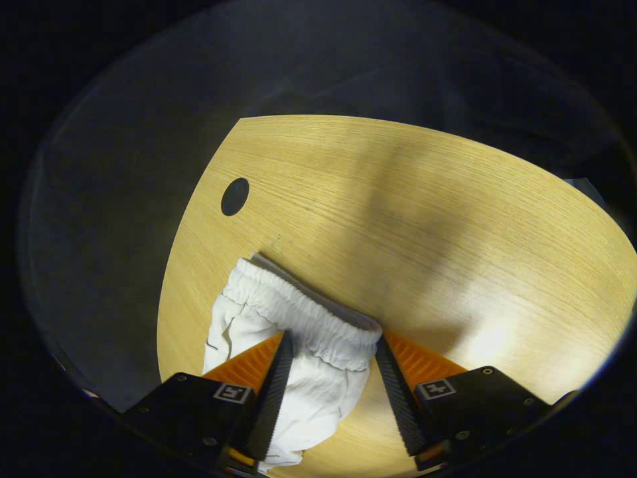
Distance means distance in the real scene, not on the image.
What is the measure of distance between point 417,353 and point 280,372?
77 millimetres

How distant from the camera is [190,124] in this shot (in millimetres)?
257

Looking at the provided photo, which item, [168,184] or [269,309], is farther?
[168,184]

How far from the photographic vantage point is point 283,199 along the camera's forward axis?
0.209 m

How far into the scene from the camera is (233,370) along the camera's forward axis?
0.273 ft

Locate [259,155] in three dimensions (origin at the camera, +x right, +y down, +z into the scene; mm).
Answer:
(-78, -125, 255)

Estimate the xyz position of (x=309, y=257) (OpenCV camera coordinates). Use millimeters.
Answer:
(-7, 18, 176)

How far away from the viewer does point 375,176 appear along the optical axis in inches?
6.51

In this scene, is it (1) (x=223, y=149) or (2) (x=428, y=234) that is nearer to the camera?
(2) (x=428, y=234)

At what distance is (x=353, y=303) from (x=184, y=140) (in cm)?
36.5

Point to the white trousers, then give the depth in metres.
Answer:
[300,331], 0.139 metres

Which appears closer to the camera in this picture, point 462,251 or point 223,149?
point 462,251

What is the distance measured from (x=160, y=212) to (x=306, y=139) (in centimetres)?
27.8

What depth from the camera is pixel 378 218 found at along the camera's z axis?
155 millimetres

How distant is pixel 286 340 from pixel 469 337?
12.4cm

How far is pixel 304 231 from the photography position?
0.607 ft

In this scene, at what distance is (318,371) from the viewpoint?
12.3 cm

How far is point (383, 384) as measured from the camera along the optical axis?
115 mm
